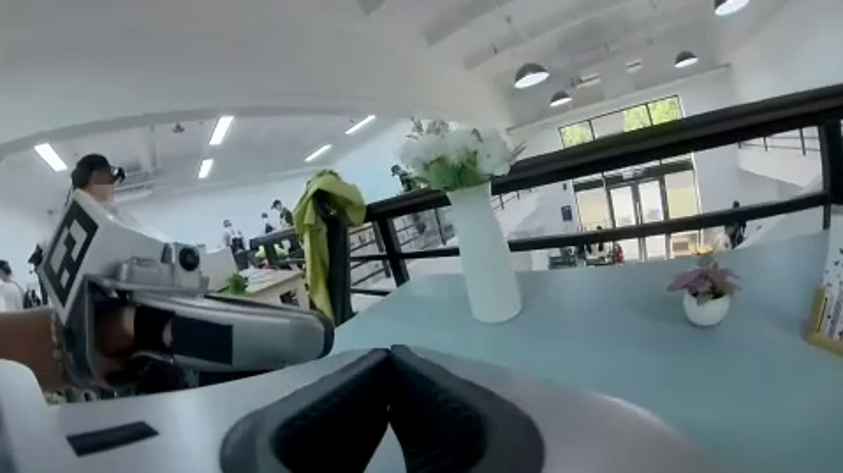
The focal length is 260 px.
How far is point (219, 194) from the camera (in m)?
4.467
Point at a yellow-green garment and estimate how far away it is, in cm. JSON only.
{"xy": [315, 241], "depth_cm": 95.8}
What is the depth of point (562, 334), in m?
0.328
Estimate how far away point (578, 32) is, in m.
3.631
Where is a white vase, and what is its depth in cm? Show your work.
Pixel: (488, 248)
Endpoints: (459, 260), (507, 249)
Apparent size = sqrt((507 - 459)**2 + (260 - 249)**2) = 49 px
Real size ~ 8.3 cm
Depth = focal length * real size / apparent size = 260 * 8.3 / 49 = 44.0 cm
